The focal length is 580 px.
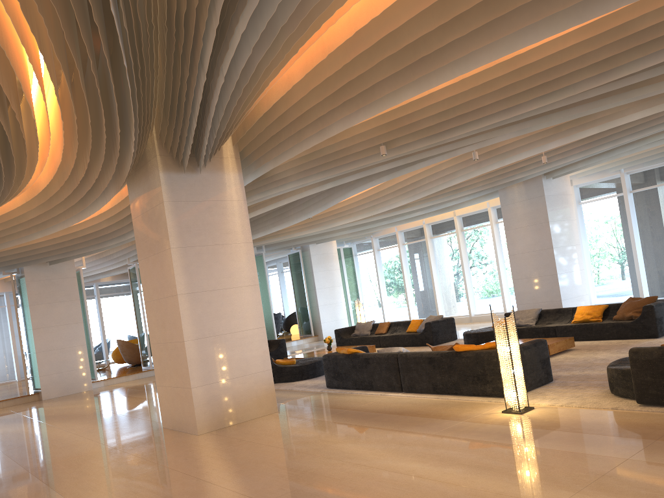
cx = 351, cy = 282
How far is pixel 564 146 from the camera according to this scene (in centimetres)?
1132

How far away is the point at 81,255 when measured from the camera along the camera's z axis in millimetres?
14706

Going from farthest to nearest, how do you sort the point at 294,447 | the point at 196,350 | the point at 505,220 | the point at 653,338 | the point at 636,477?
the point at 505,220 > the point at 653,338 > the point at 196,350 > the point at 294,447 > the point at 636,477

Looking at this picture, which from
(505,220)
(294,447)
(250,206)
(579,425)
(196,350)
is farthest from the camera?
(505,220)

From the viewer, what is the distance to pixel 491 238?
59.0ft

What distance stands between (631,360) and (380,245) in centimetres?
1648

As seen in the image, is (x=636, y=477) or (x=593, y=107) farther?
(x=593, y=107)

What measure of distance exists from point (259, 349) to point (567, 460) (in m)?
4.86

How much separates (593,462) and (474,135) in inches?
218

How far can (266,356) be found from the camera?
8.35 meters

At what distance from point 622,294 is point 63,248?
14.2 meters

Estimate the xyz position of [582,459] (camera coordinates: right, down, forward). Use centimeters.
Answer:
(179, 138, 447)

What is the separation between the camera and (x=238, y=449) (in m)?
6.47

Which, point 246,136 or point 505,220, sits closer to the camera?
point 246,136

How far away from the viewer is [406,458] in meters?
5.18

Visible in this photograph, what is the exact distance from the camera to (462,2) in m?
4.84

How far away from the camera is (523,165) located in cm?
1227

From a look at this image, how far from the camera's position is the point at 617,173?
47.8 feet

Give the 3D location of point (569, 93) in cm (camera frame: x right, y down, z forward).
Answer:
(263, -228, 695)

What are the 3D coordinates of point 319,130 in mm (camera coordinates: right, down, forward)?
(-413, -1922, 7295)

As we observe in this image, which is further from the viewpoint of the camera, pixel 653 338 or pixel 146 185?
pixel 653 338

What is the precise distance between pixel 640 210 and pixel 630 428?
36.1ft

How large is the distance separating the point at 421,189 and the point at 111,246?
7580 mm
